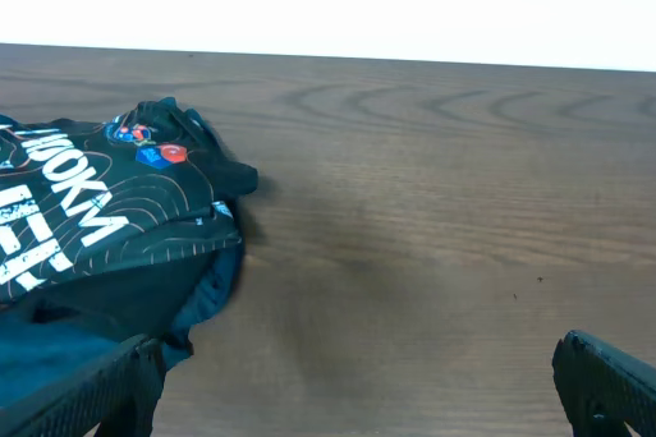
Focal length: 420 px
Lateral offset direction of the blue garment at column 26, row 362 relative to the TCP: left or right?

left

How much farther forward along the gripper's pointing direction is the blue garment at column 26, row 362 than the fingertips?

16.3 cm

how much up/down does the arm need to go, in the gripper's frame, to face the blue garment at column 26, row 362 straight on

down 17.8 cm

